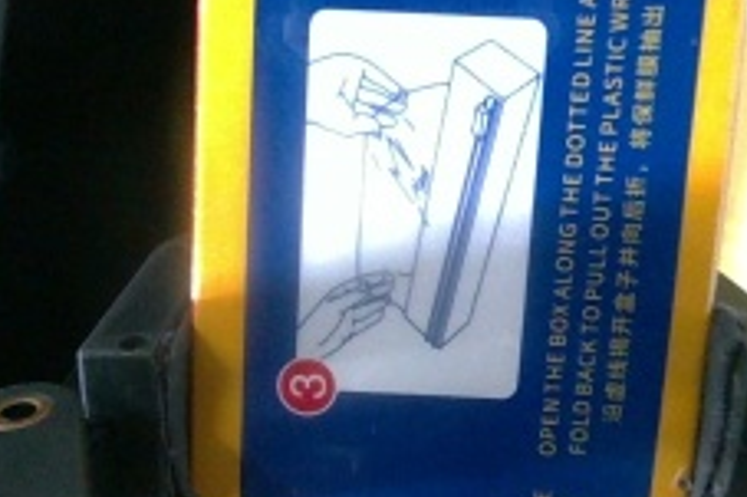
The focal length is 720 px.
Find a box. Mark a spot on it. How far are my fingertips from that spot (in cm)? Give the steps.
Where the fingertips would meet: at (400, 291), depth ≈ 11.2 cm
Box: at (475, 11), depth ≈ 7.4 cm
Ahead = object depth - fingertip depth = 7.4 - 11.2 = -3.8 cm
Right of the fingertips ≈ 0.5 cm
Down from the fingertips ≈ -3.1 cm
Total distance = sqrt(ahead^2 + right^2 + down^2) = sqrt((-3.8)^2 + 0.5^2 + (-3.1)^2) = 4.9 cm
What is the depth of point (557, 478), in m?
0.08
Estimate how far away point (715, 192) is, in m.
0.08
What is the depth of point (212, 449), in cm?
8.2
